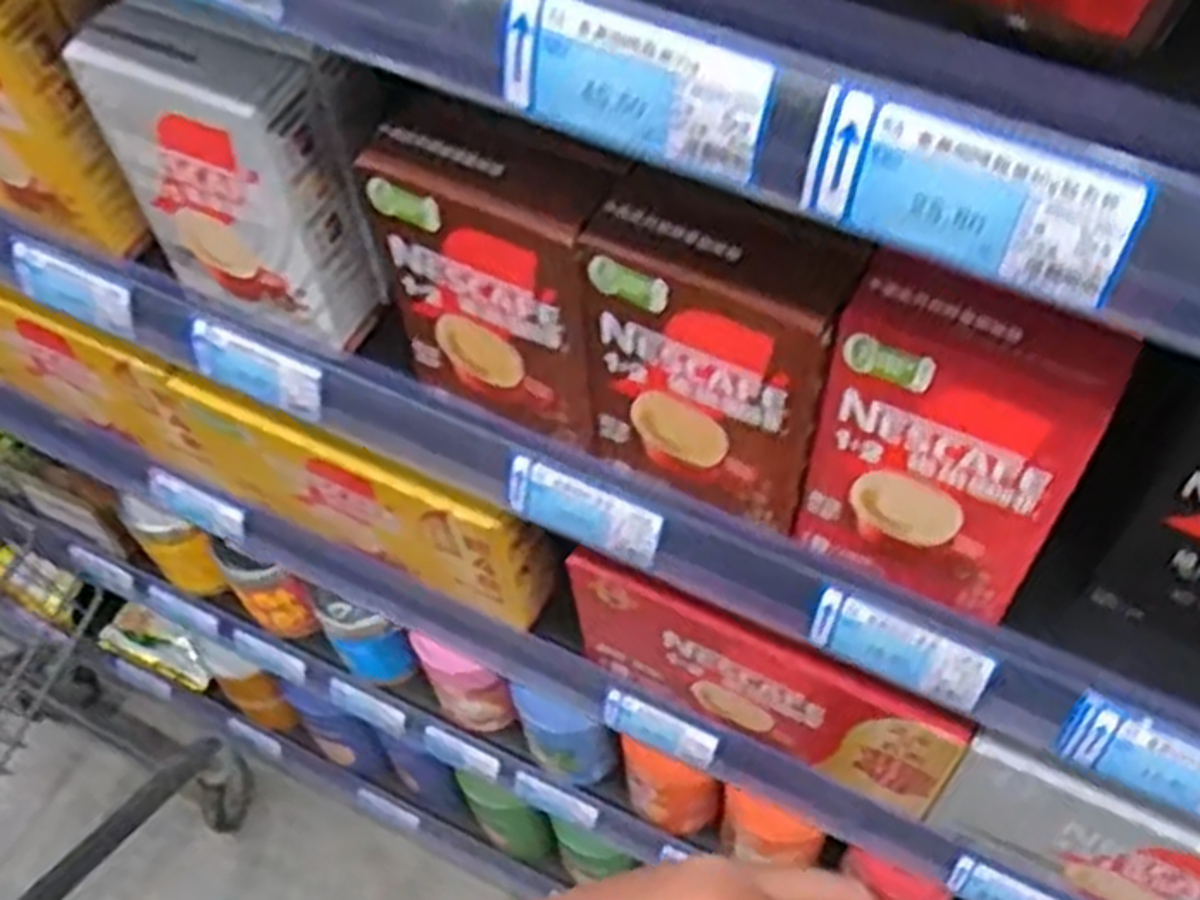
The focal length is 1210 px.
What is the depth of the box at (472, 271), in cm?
51.6
